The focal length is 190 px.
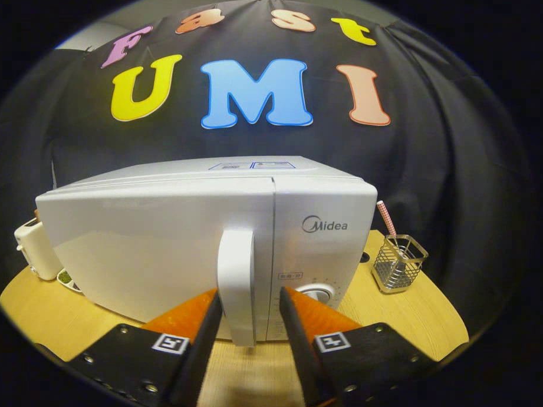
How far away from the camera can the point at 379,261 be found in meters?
0.347

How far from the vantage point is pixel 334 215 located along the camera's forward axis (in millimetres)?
120

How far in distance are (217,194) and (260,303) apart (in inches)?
4.50

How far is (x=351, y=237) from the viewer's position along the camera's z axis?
128mm

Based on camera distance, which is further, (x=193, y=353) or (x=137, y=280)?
(x=137, y=280)

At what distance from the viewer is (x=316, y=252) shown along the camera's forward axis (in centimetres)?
13.0

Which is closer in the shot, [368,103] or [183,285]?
[183,285]

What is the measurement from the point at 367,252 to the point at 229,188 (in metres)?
0.464

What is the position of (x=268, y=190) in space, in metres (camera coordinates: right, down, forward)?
(-0.002, -0.009, 0.113)

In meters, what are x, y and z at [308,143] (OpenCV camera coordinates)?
(0.109, -0.201, 0.533)

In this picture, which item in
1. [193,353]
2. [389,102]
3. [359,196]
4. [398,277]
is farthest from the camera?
[389,102]

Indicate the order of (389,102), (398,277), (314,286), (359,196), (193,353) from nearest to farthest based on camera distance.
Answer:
(193,353), (359,196), (314,286), (398,277), (389,102)

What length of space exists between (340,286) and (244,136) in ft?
1.666

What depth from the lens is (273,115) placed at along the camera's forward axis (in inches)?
19.97

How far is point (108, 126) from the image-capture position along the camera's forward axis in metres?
0.473

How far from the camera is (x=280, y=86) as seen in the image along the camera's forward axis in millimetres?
481

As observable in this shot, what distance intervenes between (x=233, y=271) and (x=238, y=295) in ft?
0.067

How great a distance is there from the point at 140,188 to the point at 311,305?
14.6 centimetres

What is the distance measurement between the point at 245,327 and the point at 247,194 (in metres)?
0.115

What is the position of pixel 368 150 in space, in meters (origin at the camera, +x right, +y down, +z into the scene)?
(0.306, -0.193, 0.534)

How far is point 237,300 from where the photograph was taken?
0.105m

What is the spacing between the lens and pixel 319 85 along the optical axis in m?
0.480

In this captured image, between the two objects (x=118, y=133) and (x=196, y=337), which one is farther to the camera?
(x=118, y=133)
